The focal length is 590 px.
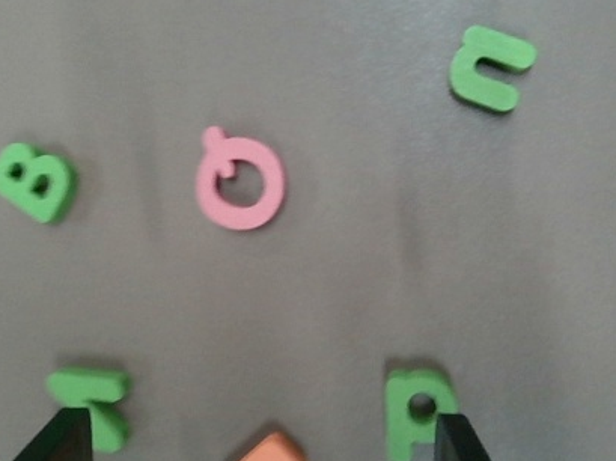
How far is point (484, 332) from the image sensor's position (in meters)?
0.206

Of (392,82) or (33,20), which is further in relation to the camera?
(33,20)

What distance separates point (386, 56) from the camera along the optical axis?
20.2 cm

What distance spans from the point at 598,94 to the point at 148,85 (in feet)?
0.520

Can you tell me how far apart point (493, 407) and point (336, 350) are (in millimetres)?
59

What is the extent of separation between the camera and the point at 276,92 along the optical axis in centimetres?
21.0

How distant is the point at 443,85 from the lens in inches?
7.88

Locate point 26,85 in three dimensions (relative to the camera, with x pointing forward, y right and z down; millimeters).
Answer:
(227, -111, -57)

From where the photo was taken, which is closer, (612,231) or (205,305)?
(612,231)

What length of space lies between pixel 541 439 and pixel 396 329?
6.3cm

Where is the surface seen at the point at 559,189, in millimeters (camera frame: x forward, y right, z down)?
(197, 85, -14)

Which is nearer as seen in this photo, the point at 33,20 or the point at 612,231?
the point at 612,231

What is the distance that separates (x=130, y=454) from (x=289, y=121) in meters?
0.147

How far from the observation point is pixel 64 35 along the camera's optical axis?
222mm

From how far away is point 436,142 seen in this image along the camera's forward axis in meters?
0.202

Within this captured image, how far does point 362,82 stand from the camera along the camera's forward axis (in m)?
0.205

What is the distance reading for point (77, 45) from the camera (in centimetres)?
22.1

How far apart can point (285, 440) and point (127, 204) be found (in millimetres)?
108

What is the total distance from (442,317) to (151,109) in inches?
5.18

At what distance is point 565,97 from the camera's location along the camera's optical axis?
0.636ft

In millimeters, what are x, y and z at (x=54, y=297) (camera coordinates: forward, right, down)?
(233, -102, 27)
